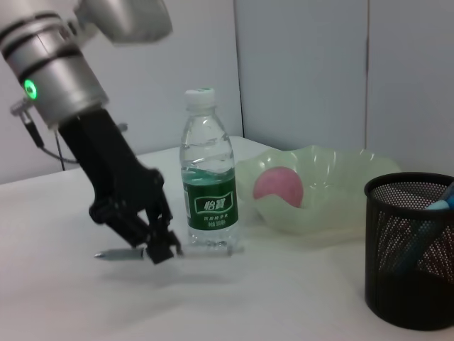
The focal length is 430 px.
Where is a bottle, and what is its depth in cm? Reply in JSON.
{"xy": [207, 159], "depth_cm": 45.4}
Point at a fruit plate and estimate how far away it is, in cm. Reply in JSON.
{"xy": [335, 177], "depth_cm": 62.7}
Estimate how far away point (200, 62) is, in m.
0.937
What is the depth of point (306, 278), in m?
0.422
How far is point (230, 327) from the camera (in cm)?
36.2
